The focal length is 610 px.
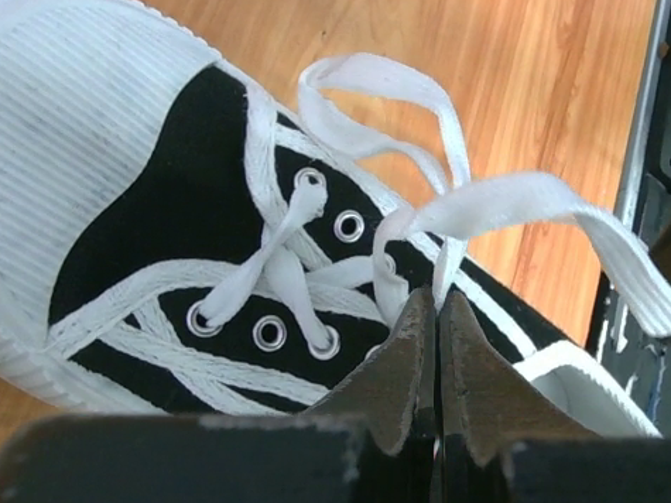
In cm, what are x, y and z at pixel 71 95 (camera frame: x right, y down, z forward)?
(-5.5, -3.3, 13.9)

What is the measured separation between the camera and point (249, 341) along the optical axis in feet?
0.511

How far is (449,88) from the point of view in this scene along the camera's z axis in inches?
10.03

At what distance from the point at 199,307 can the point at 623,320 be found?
0.265m

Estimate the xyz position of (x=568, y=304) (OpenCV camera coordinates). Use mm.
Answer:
(120, 28, 300)

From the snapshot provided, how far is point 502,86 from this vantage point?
10.72 inches

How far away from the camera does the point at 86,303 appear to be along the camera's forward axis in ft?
0.469

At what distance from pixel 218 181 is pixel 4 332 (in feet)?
0.178

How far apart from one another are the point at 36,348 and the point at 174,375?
0.028 meters

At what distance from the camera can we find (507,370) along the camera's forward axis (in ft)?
0.310

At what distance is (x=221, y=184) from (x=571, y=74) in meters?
0.224

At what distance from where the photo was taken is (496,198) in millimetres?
107

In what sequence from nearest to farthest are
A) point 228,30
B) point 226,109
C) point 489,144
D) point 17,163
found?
point 17,163
point 226,109
point 228,30
point 489,144

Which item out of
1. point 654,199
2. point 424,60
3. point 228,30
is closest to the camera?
point 228,30

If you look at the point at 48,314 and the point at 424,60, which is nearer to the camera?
the point at 48,314

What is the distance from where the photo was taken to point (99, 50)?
0.463 feet

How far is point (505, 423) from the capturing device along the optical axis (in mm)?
74

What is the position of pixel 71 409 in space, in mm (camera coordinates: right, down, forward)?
(-61, 37, 157)

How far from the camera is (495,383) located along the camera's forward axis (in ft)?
0.291

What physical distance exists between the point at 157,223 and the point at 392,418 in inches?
3.57

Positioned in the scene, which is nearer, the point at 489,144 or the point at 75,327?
the point at 75,327

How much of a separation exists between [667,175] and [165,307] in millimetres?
314

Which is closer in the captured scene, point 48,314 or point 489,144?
point 48,314
